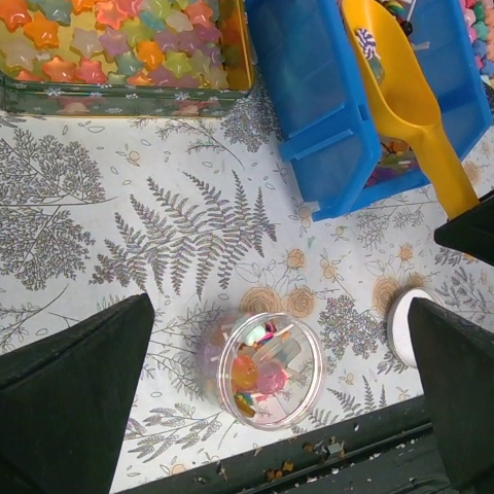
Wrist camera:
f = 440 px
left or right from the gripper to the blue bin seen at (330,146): right
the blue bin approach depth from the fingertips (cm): 19.9
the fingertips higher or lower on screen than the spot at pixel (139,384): higher
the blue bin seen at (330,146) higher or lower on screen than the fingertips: higher
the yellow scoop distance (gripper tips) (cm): 26.2
